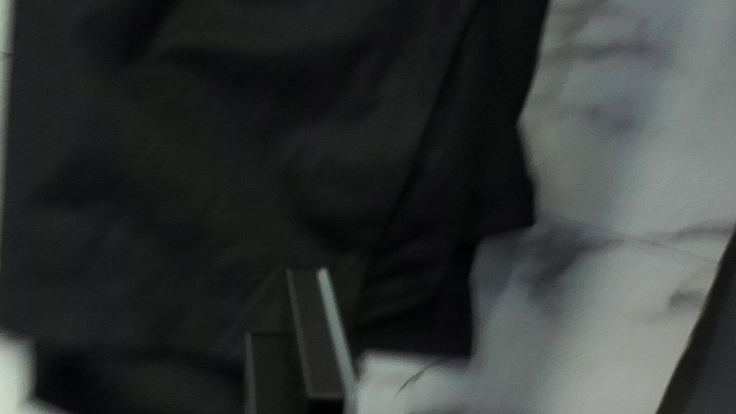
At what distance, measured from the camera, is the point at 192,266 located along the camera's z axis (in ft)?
1.323

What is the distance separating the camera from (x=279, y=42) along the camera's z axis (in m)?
0.396

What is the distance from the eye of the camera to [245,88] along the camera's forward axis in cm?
39.4

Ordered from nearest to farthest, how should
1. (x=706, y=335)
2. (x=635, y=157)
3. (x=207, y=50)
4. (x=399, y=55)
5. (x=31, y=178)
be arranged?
(x=31, y=178)
(x=207, y=50)
(x=399, y=55)
(x=635, y=157)
(x=706, y=335)

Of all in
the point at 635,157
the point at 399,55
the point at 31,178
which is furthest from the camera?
the point at 635,157

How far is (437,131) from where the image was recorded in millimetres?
418

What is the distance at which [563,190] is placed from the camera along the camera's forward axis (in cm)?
47.7

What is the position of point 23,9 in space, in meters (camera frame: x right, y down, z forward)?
(-0.151, -0.088, 0.350)

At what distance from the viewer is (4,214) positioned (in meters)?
0.355

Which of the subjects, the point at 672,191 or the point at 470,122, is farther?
the point at 672,191

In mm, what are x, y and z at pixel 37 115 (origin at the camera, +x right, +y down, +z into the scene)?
(-148, -43, 357)

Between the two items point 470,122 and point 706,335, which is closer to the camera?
point 470,122

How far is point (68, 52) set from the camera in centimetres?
36.0

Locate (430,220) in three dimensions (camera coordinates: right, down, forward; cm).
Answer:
(3.1, 0.8, 44.3)

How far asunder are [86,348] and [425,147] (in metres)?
0.194

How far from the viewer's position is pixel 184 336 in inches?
15.81

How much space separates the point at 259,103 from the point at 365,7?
6.8 centimetres

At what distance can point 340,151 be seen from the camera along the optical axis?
408mm

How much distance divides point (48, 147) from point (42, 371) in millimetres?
115

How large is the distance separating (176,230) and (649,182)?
0.874 feet

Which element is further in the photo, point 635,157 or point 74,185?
point 635,157

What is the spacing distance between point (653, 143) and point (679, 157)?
1.9 centimetres

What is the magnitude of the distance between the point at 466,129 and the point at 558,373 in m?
0.167
